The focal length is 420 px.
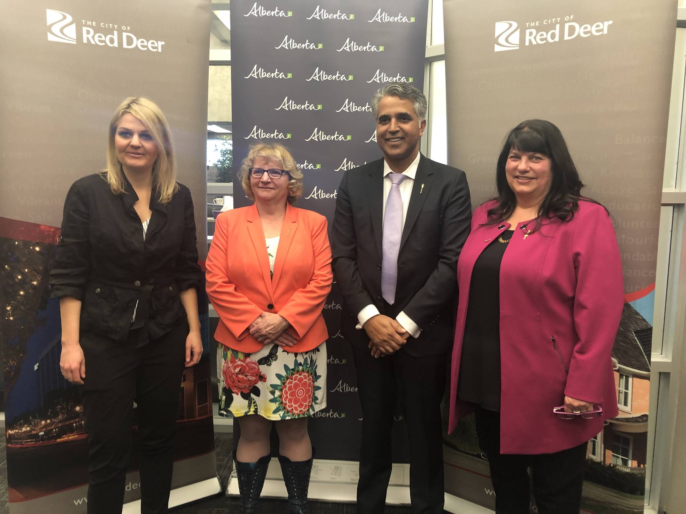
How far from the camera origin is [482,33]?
6.74 feet

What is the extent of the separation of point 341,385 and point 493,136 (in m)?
1.57

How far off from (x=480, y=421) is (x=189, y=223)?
1.48 metres

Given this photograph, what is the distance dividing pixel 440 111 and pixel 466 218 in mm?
1043

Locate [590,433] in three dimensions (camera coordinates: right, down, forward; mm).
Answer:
(856, 611, 1461)

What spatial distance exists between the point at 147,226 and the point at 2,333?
0.97 m

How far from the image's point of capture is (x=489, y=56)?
2.05 m

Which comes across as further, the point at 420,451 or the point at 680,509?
the point at 680,509

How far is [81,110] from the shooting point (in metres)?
2.01

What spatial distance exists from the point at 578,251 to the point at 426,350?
0.70 meters

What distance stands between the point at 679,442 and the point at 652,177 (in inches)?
54.9

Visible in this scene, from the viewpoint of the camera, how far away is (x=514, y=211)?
1616 millimetres

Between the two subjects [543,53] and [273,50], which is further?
[273,50]

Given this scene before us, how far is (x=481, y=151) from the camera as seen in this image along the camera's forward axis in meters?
2.11

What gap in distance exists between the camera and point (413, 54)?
228 cm

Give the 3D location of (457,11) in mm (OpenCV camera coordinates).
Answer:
(565, -1218, 2096)

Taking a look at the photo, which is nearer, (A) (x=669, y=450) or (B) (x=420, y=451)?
(B) (x=420, y=451)

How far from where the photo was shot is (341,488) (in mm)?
2428

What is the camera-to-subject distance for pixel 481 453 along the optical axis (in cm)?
223

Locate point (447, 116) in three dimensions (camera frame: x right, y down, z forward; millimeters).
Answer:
(541, -730, 2197)

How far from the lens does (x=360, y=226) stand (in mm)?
1845
